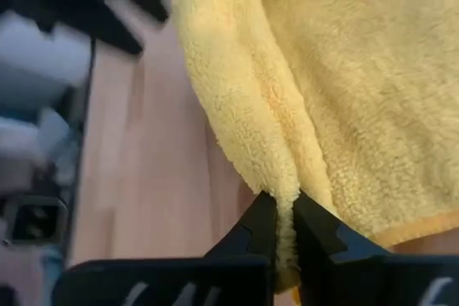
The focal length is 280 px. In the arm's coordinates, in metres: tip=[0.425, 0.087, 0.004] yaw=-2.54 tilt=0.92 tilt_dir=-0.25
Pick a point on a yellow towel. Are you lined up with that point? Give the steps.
Yellow towel: at (273, 184)
Where the gripper would land if it went straight down: (297, 203)
Error right in the image ≈ 0.003 m
Error up in the image ≈ 0.006 m
Image right, in the arm's axes = (cos(yaw), sin(yaw)) = (cos(-2.54), sin(-2.54)) = (-0.824, -0.566)
Image up, in the arm's axes = (-sin(yaw), cos(yaw)) = (0.566, -0.824)
Move = error right · image right + error up · image up = 0.003 · (-0.824, -0.566) + 0.006 · (0.566, -0.824) = (0.001, -0.007) m
Target = tip + move = (0.425, 0.087) + (0.001, -0.007) = (0.426, 0.080) m
Length of the move = √(0.001² + (-0.007)²) = 0.007 m
Lined up (within 0.02 m)? 0.007 < 0.02, so yes
